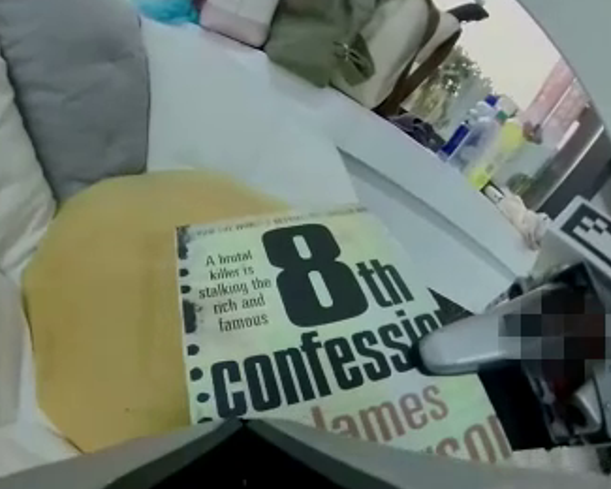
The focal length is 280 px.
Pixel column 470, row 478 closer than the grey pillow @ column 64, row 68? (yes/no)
yes
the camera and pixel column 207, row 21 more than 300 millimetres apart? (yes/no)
yes
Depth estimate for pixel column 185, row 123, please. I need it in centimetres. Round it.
36 centimetres
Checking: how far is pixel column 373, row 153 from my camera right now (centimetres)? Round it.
59 centimetres
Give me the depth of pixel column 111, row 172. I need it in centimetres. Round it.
28 centimetres
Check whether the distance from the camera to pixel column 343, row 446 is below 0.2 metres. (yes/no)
yes
